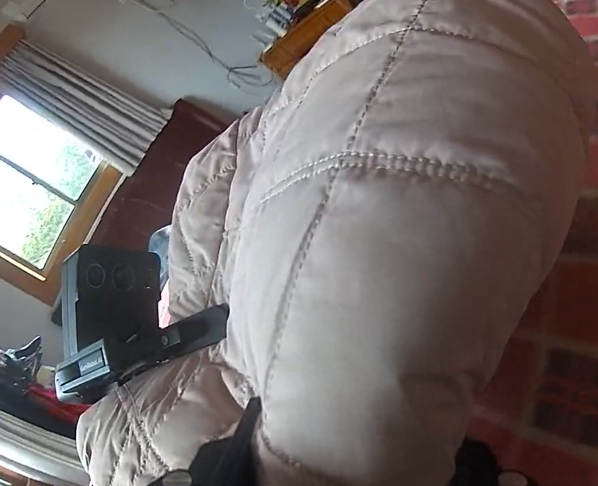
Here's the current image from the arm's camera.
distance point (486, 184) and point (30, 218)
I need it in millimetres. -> roughly 3287 millimetres
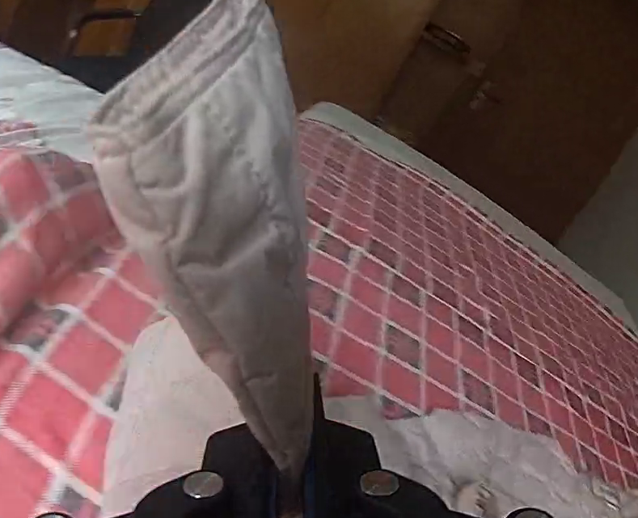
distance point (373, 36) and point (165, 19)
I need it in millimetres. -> roughly 894 millimetres
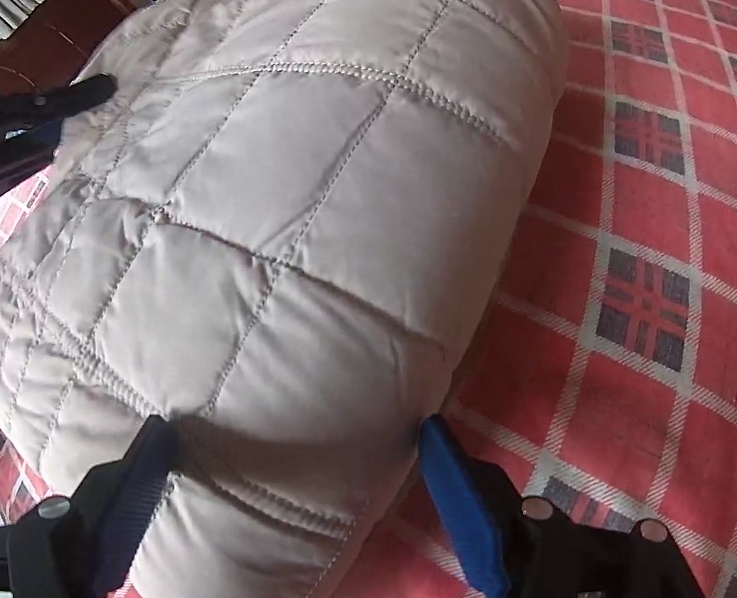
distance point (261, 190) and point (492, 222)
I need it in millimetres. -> roughly 79 millimetres
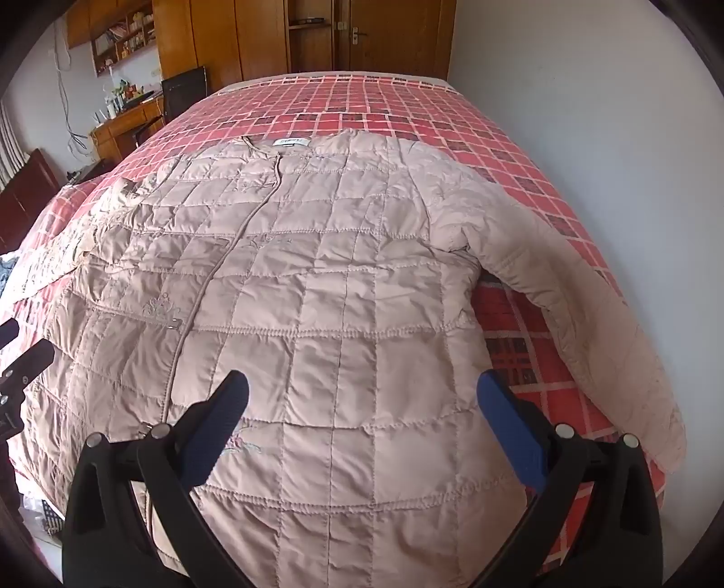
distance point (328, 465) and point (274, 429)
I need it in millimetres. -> roughly 39 millimetres
